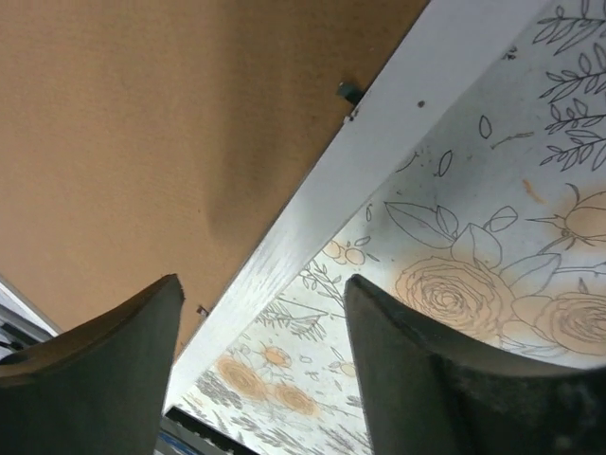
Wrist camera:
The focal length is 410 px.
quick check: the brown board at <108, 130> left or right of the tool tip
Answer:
Left, judging by the image.
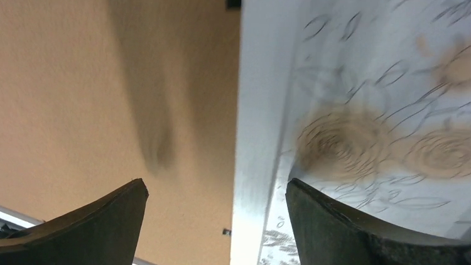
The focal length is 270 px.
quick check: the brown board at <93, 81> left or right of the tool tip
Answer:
Left, judging by the image.
